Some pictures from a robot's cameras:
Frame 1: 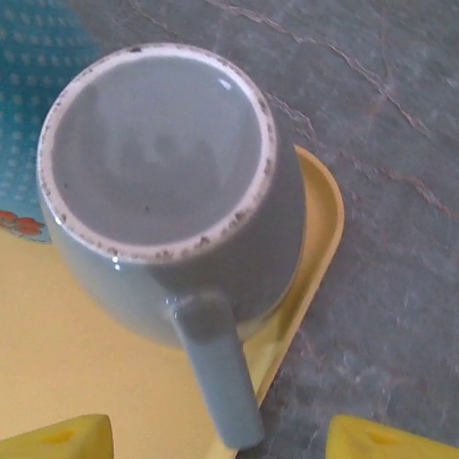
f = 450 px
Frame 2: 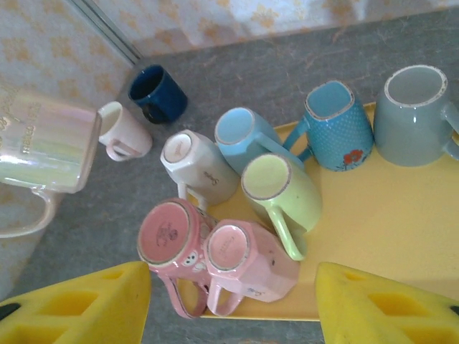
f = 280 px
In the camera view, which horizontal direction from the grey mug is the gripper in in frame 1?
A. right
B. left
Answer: A. right
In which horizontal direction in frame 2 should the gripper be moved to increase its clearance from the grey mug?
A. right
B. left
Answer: B. left
